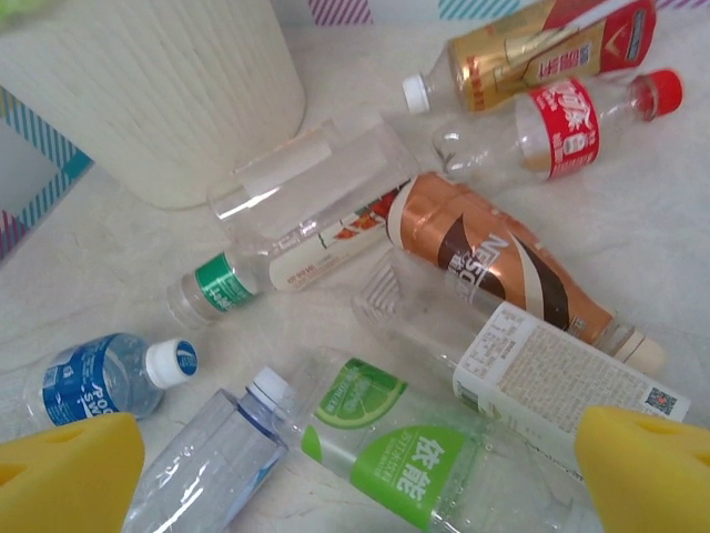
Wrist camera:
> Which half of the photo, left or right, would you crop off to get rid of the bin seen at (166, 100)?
Left.
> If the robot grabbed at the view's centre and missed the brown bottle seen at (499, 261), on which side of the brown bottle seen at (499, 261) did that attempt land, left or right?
Left.
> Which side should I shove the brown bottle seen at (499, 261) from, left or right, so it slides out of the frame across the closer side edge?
Left.
